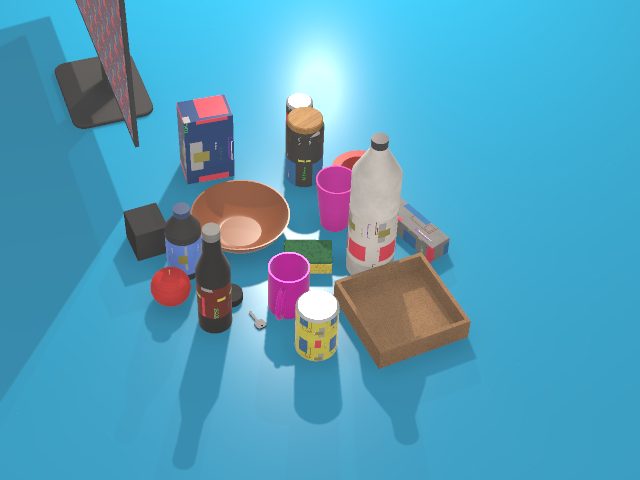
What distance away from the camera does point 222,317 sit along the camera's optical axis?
212.8 cm

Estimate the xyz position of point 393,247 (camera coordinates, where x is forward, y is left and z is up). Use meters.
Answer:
(2.217, -0.133, -0.014)

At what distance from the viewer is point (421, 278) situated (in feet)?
7.396

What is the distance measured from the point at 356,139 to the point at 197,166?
34.7cm

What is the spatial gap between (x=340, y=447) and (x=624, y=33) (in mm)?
1323

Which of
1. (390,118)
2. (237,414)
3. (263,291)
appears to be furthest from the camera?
(390,118)

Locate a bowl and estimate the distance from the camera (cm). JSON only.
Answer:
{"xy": [243, 214], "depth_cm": 235.4}

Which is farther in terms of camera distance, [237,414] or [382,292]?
[382,292]

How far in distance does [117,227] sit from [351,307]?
49.5 cm

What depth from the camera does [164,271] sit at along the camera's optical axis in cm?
216.4

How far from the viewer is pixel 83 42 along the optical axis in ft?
8.928

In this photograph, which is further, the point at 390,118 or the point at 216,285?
the point at 390,118

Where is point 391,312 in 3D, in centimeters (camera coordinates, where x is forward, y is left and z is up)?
(219.5, -12.8, -13.0)

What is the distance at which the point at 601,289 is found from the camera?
7.390 ft

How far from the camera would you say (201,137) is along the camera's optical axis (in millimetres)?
2337

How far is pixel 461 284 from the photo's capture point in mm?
2251

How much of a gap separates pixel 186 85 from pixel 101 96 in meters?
0.183

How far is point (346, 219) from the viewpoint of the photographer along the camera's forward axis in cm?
232.0
